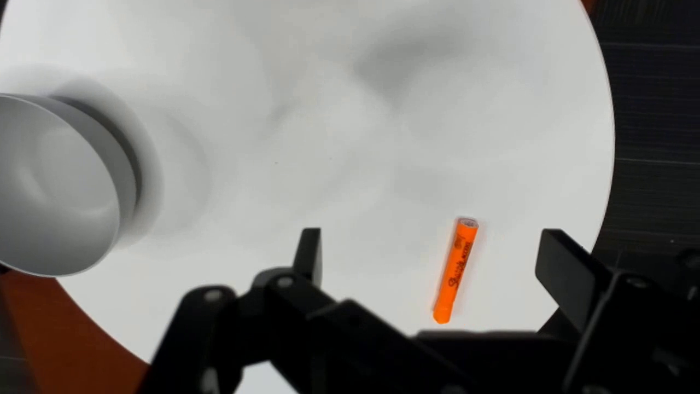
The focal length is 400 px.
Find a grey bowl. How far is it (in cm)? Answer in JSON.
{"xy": [59, 189], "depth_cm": 41.4}
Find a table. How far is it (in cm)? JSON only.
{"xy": [338, 185], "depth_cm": 38.8}
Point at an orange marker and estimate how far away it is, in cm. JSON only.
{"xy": [455, 270], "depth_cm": 39.4}
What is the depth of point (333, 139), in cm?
37.1
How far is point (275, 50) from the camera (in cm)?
34.7
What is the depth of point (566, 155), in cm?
36.3
